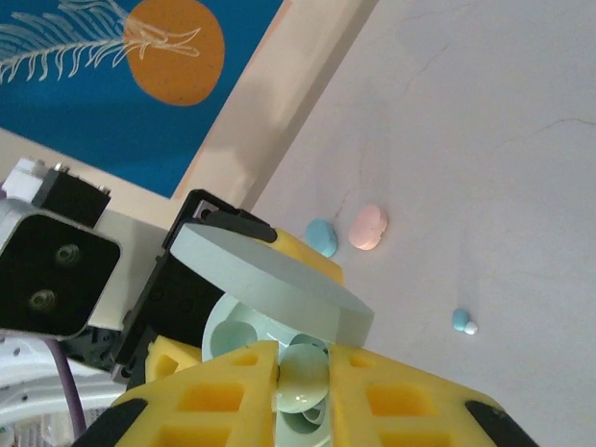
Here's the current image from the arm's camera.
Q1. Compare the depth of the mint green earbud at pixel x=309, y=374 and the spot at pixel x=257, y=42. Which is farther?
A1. spot at pixel x=257, y=42

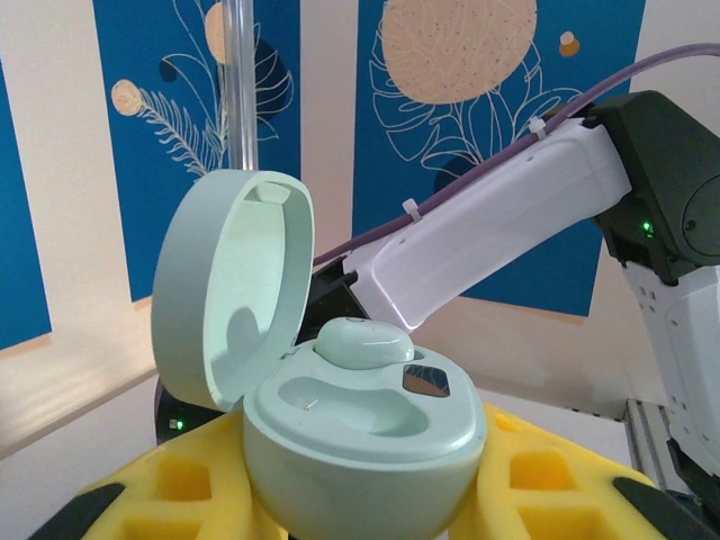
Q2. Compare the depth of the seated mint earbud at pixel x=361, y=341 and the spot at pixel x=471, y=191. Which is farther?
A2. spot at pixel x=471, y=191

